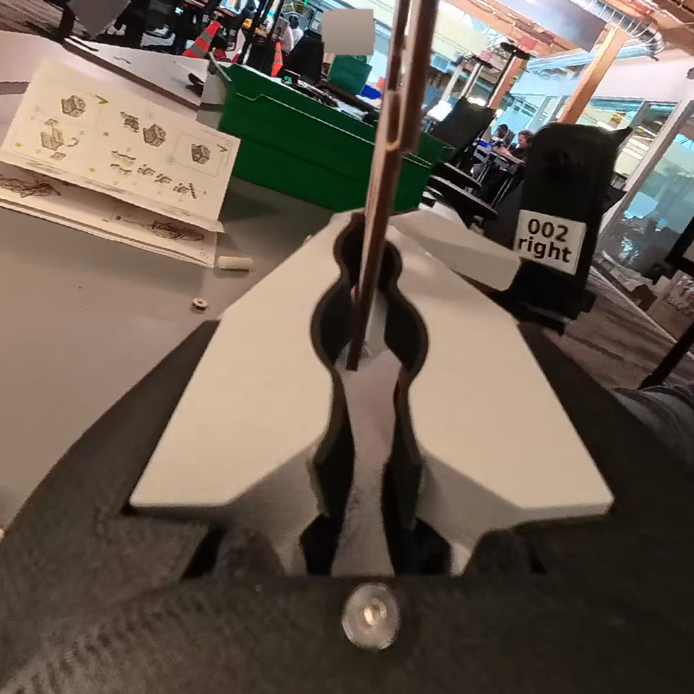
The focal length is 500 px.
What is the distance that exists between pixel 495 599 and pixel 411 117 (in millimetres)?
66

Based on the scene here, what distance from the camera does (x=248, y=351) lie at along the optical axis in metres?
0.091

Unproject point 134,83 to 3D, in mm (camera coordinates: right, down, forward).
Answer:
(-329, -416, 744)

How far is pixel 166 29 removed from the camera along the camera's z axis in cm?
458.4

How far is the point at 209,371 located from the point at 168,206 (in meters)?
0.347

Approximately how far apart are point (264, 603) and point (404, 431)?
0.030 meters

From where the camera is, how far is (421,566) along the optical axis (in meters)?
0.219

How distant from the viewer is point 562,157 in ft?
0.818

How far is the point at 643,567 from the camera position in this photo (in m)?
0.060

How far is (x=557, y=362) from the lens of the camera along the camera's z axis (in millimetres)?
86

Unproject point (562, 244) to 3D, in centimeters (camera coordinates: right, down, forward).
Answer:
(12.1, -5.8, 26.4)

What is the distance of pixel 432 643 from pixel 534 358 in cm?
5.0

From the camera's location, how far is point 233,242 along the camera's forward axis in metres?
0.425

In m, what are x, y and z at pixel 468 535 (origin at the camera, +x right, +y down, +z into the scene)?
(0.018, 0.026, 0.074)

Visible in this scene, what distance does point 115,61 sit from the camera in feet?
2.565

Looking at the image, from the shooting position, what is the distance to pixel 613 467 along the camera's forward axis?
7.0 centimetres
